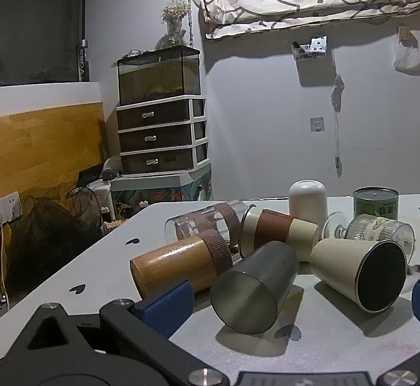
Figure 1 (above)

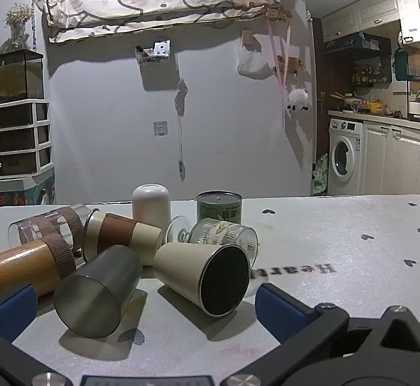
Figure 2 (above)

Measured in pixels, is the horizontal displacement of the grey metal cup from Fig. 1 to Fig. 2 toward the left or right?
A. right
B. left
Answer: B
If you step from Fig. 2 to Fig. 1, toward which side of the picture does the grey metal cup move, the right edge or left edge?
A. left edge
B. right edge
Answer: B
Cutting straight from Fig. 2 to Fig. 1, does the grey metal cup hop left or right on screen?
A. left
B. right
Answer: B
